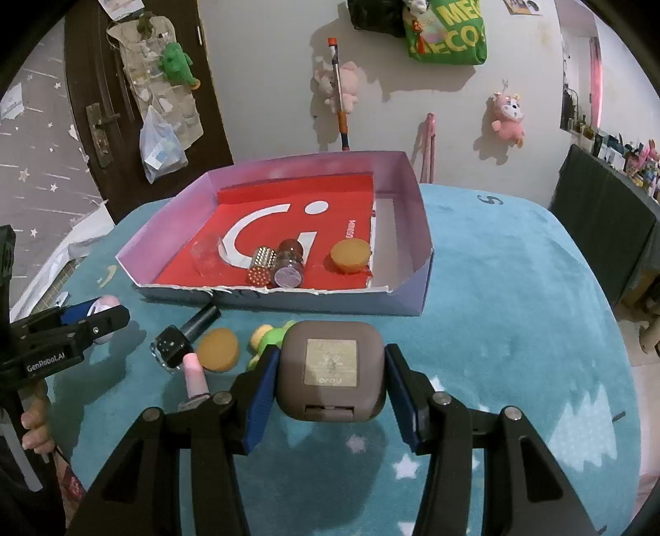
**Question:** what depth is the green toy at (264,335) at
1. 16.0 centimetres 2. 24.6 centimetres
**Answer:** 1. 16.0 centimetres

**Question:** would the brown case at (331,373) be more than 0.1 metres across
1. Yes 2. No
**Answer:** 2. No

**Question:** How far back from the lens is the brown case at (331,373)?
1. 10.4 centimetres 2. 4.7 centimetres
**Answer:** 1. 10.4 centimetres

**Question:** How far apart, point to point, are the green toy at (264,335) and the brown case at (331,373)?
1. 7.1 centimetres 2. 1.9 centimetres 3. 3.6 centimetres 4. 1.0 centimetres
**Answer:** 1. 7.1 centimetres

